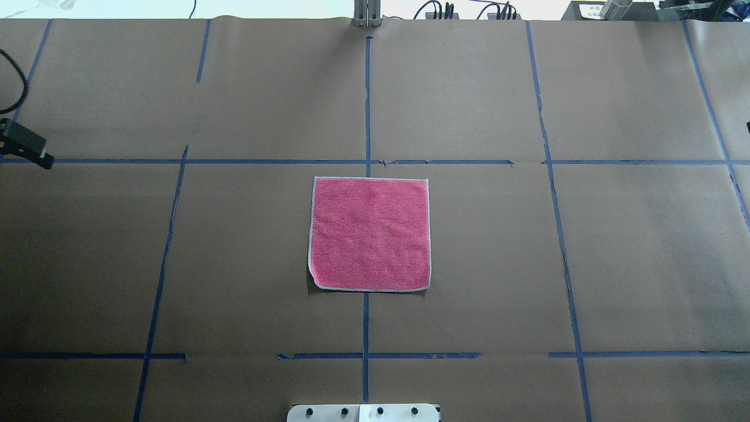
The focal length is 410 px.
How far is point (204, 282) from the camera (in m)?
0.80
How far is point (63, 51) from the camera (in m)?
0.99
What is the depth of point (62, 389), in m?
0.73
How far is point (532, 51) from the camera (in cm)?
100.7
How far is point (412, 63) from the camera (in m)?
0.99
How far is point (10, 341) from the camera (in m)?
0.76
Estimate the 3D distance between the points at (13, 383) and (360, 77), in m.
0.91
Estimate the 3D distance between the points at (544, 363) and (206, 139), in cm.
83.0
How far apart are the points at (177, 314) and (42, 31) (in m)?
0.83
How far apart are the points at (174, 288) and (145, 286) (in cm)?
5.8
